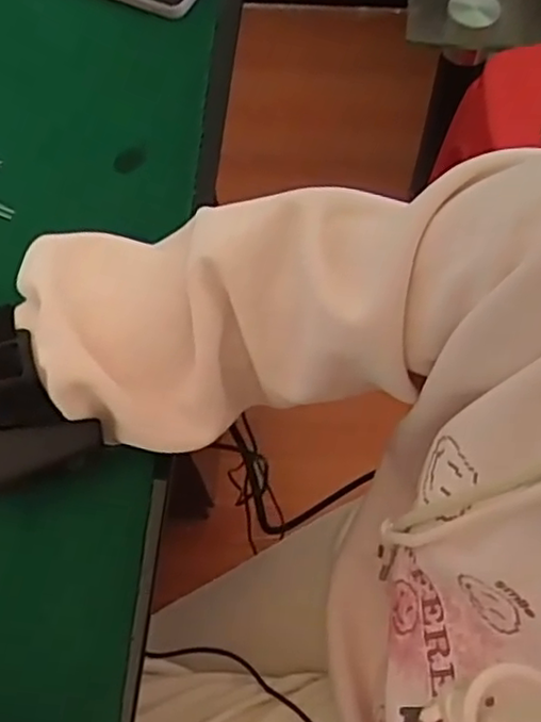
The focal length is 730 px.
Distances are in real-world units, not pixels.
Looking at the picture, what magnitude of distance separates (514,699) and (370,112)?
4.699 ft

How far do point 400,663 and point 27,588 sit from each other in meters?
0.252

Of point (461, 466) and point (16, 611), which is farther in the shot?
point (16, 611)

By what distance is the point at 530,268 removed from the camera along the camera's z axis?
28.7 cm

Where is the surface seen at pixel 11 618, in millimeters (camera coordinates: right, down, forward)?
(-168, 167, 486)

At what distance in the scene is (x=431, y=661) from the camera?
0.360 meters

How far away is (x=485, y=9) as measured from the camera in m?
1.048

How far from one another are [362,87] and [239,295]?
49.86 inches

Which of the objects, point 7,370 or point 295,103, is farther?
point 295,103

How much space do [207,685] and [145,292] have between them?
32.9 cm

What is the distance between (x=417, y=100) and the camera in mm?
1525

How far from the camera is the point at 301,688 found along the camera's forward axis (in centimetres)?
56.1

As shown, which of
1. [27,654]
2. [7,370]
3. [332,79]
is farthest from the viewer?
[332,79]

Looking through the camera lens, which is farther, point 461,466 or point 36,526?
point 36,526

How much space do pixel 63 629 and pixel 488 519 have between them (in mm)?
321

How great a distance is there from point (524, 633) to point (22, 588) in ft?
1.068

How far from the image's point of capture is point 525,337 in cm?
29.9

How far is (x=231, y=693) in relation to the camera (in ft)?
1.840

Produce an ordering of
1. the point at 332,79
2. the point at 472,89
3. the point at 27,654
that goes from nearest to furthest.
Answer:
1. the point at 27,654
2. the point at 472,89
3. the point at 332,79

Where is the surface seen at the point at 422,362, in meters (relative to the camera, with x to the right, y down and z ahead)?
(0.078, 0.001, 0.374)

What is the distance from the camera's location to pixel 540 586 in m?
0.293

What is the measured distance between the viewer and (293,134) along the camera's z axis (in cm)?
155.3

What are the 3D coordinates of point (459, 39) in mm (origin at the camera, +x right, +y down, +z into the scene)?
(280, -476, 1073)
